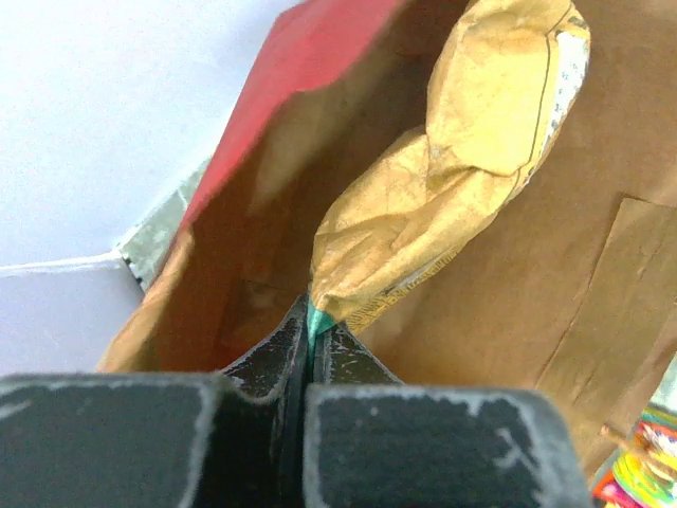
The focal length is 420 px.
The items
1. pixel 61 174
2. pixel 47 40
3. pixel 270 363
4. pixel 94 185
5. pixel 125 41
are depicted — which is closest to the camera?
pixel 270 363

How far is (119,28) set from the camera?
280 mm

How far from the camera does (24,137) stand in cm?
30.7

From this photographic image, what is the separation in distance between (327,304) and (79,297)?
474 millimetres

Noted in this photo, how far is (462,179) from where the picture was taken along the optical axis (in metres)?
0.11

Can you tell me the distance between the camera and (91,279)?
0.50 metres

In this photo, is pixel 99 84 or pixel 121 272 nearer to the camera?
pixel 99 84

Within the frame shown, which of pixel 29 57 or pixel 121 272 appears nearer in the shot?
pixel 29 57

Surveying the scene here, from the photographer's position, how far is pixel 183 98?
37.7 centimetres

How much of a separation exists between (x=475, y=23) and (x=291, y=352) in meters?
0.09

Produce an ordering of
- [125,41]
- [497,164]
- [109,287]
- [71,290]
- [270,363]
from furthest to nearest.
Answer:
[109,287] → [71,290] → [125,41] → [497,164] → [270,363]

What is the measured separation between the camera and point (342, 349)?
94 mm

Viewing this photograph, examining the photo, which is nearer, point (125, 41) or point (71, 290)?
point (125, 41)

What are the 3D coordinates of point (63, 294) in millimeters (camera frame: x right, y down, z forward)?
(-306, 43, 459)

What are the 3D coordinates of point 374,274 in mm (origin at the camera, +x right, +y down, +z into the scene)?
(10, 5, 106)

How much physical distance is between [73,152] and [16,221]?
0.318 ft

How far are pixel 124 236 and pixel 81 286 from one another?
0.257 ft

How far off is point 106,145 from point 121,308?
223mm

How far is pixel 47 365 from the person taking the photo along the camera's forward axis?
15.70 inches

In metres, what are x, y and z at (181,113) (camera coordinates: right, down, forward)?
(-0.148, -0.136, 0.392)

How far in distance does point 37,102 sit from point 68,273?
0.833 feet

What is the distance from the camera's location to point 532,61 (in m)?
0.10

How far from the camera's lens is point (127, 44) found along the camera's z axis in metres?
0.29
